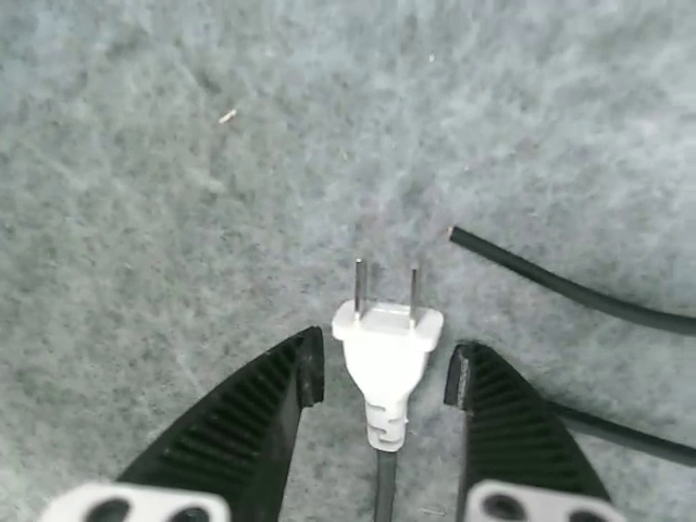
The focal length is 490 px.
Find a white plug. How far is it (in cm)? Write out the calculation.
Position in the image: (389, 339)
Endpoints: (340, 340), (424, 368)
Apparent size = sqrt((424 - 340)^2 + (368 - 340)^2) = 89 px
Real size ≈ 2.1 cm
Distance = focal length * real size / apparent size = 490 * 2.1 / 89 = 11.6 cm
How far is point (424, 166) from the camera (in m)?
0.105
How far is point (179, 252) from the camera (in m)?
0.122
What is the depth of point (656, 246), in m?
0.104
